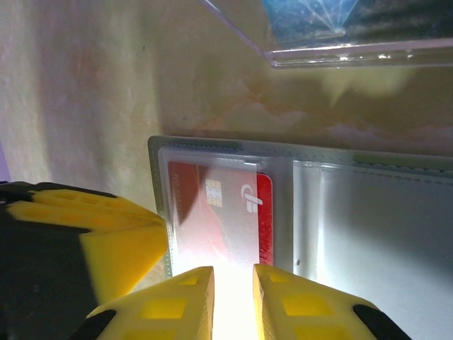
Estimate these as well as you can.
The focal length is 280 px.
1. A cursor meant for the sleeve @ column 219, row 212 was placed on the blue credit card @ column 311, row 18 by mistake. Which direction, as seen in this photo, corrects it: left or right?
left
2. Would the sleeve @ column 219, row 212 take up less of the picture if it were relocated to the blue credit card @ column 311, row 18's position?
no
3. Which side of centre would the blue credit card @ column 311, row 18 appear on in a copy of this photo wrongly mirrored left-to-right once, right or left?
left
